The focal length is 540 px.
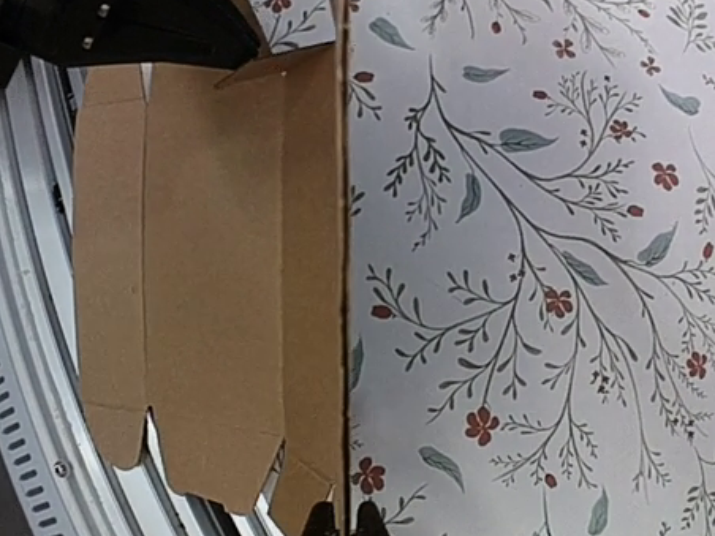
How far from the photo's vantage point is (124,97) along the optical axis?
0.282 metres

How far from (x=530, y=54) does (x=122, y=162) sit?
0.243 metres

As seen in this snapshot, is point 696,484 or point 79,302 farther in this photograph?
point 79,302

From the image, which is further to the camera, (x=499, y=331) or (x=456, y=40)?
(x=456, y=40)

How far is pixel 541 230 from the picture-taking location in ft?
0.888

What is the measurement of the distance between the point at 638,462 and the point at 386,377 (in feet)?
0.472

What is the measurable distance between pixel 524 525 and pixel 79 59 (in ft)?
0.969

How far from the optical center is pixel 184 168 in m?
0.276

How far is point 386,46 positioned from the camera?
0.297 m

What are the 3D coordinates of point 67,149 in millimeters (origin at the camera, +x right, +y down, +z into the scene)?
(-195, -78, 320)

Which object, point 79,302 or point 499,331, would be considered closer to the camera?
point 499,331

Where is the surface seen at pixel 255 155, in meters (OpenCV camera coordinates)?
(-0.053, -0.058, 0.271)

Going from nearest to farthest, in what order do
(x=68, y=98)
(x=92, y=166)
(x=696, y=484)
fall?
(x=696, y=484) → (x=92, y=166) → (x=68, y=98)

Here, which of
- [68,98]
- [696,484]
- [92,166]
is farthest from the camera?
[68,98]

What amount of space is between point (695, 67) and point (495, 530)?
290 millimetres

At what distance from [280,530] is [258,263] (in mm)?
145

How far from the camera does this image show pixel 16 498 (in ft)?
0.953

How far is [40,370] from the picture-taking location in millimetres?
299

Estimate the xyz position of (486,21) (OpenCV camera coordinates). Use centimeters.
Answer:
(7.7, -14.5, 29.1)

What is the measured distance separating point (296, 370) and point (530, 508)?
0.142 meters

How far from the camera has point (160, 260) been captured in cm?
28.1

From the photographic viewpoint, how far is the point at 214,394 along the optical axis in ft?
0.900

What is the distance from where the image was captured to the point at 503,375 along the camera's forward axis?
264 millimetres
